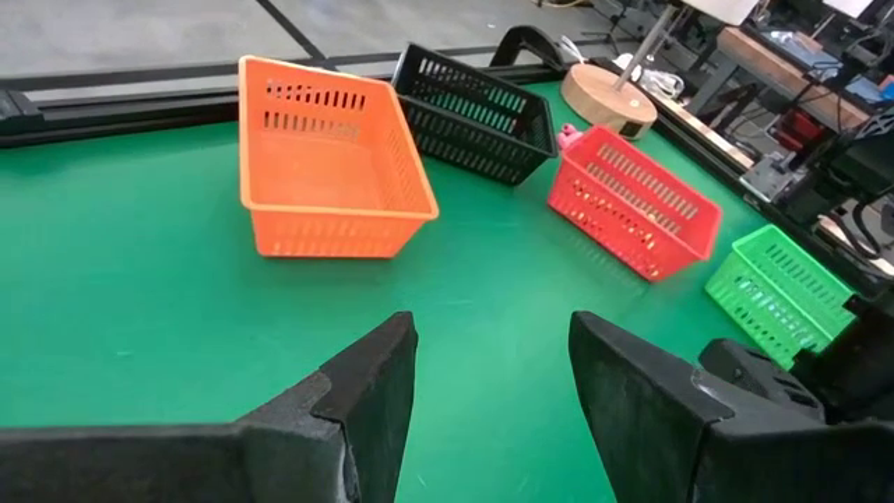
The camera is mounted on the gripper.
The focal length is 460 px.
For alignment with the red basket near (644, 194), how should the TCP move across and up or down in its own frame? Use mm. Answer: right 194 millimeters, down 48 millimeters
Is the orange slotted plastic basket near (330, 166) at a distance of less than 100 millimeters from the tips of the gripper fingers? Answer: no
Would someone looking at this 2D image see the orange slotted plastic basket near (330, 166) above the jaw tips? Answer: yes
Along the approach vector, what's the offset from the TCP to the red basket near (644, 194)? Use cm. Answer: 37.6 centimeters
